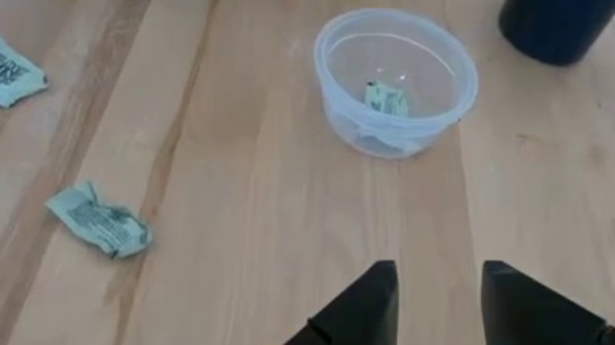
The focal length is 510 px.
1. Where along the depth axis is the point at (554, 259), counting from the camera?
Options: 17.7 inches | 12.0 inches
12.0 inches
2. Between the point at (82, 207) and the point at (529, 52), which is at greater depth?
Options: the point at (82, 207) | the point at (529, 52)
the point at (529, 52)
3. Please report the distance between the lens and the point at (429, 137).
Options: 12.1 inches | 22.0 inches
12.1 inches
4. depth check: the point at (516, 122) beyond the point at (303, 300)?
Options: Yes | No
Yes
